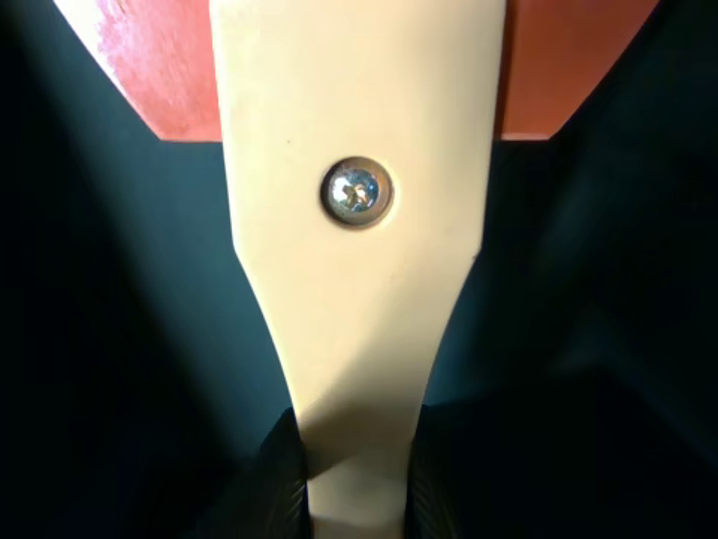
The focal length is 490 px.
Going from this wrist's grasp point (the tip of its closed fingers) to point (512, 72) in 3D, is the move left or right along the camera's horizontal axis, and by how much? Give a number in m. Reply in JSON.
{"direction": "right", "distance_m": 0.020}

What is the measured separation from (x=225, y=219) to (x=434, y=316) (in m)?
0.108

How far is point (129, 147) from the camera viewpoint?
0.485 ft

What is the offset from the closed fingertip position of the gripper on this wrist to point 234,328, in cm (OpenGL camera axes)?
(-4.2, 1.4, -7.6)

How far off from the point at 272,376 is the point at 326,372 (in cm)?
11.3

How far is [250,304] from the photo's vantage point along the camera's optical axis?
0.168 m

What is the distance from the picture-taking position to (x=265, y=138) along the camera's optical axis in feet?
0.185

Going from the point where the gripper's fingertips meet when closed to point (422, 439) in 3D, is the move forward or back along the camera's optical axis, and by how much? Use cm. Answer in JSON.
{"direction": "back", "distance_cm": 1.8}

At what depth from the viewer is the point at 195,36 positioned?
53 mm

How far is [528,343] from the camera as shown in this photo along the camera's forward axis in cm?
17.2

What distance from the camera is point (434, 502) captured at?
61 millimetres

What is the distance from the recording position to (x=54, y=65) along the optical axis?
139 mm

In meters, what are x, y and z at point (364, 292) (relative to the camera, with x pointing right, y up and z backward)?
(0.001, -0.003, -0.065)

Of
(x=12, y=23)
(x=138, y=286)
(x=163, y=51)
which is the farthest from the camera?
(x=138, y=286)

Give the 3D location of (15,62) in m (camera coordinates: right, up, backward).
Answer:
(-0.100, 0.060, -0.138)

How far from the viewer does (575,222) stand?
0.155 meters

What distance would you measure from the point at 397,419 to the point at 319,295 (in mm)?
24

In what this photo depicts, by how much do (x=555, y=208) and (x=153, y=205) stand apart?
12.9 cm

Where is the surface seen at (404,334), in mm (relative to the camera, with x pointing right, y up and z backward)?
(6, -9, -68)

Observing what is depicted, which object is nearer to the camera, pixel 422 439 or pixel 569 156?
pixel 422 439

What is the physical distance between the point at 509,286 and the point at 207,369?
0.111 metres

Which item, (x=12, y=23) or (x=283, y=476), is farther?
(x=12, y=23)

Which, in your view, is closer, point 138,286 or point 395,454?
point 395,454

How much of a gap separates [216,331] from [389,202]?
12.7 cm

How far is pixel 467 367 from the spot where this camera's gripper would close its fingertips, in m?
0.091

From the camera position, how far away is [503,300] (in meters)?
0.168

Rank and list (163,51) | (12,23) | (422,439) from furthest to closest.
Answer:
(12,23)
(422,439)
(163,51)
